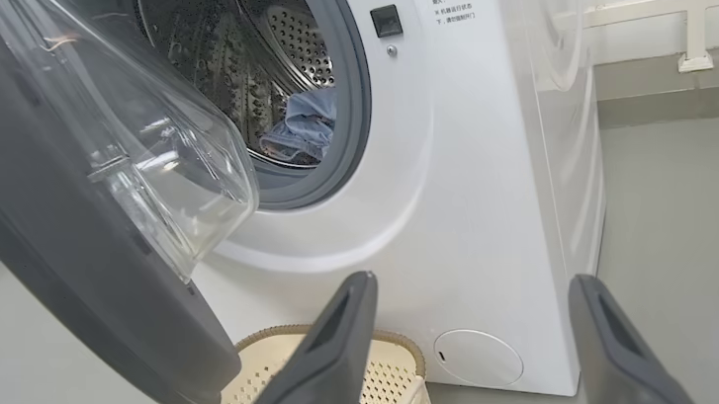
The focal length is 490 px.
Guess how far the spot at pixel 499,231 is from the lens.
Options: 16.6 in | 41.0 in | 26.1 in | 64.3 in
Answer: 16.6 in
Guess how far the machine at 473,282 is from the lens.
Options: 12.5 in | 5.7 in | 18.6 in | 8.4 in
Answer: 18.6 in
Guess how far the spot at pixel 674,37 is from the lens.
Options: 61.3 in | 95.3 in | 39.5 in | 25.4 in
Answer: 39.5 in
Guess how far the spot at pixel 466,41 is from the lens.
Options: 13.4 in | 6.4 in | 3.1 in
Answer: 13.4 in
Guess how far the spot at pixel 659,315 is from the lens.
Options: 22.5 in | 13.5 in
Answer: 22.5 in
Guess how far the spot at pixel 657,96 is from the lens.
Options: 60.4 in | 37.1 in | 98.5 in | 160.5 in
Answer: 37.1 in
